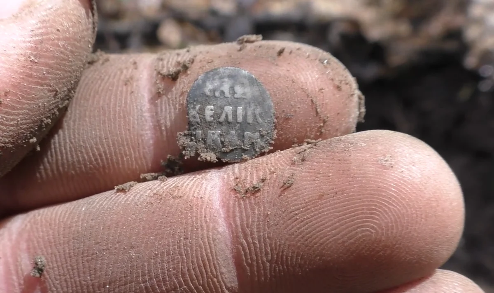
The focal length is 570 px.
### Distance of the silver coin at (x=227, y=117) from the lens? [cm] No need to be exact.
Roughly 6 cm.

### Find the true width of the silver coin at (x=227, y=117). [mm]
That'd be about 11 mm.

